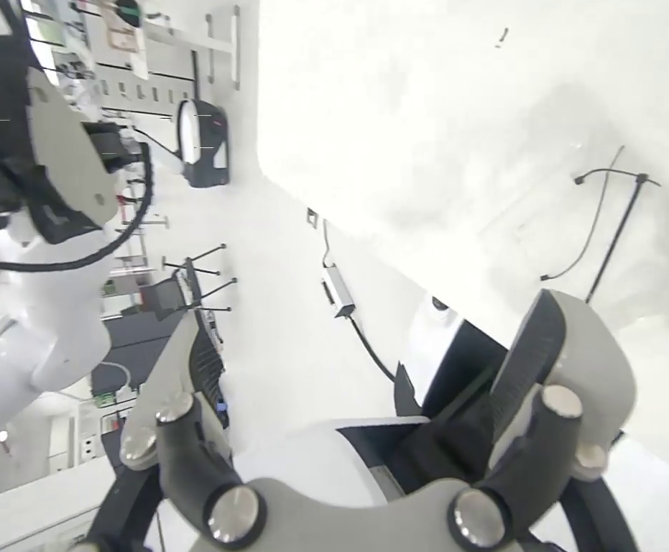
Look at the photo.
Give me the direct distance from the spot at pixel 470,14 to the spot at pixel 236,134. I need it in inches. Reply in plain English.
The 3D distance between the spot at pixel 470,14 and the spot at pixel 236,134 comes to 109.0 inches.

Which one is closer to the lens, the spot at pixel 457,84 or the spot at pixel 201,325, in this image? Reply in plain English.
Of the spot at pixel 457,84 and the spot at pixel 201,325, the one in front from the camera's view is the spot at pixel 201,325.

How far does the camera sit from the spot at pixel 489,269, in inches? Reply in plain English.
The image puts the spot at pixel 489,269 at a depth of 10.1 inches.

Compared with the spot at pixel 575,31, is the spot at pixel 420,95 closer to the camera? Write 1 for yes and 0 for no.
0

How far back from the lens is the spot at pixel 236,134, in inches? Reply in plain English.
The distance from the camera to the spot at pixel 236,134 comes out to 106.4 inches.

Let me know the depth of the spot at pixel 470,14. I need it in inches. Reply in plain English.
The distance between the lens and the spot at pixel 470,14 is 9.7 inches.

